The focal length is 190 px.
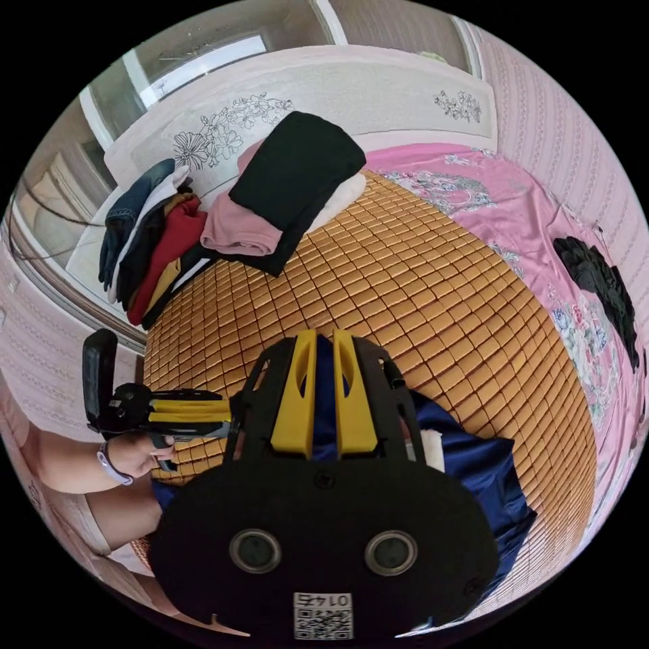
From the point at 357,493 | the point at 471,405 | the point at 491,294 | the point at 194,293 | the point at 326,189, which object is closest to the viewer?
the point at 357,493

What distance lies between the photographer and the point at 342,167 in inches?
12.23

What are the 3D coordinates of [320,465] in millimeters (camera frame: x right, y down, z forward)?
(-1, 40, 47)

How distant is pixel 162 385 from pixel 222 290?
254 millimetres

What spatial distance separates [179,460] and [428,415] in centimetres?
41.9

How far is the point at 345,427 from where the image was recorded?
0.209 ft

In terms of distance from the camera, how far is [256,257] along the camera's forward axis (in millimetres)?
366

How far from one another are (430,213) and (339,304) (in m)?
0.34

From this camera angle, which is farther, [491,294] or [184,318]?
[184,318]

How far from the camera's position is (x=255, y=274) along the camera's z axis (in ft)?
1.28

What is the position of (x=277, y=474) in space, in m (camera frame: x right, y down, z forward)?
(-0.014, 0.041, 0.044)

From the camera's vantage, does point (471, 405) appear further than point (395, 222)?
No

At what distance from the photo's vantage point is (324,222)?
16.12 inches

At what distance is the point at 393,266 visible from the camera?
32.0cm

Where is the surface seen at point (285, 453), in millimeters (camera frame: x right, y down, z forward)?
(-14, 43, 57)

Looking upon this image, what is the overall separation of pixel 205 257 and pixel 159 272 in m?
0.12

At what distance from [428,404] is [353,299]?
19.3 centimetres

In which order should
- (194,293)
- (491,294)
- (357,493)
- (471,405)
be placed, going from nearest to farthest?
1. (357,493)
2. (471,405)
3. (491,294)
4. (194,293)

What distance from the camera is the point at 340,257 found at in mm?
353

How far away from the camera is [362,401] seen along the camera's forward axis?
0.239ft

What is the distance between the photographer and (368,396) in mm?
75

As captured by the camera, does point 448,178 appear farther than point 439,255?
Yes

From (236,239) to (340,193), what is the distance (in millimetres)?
256
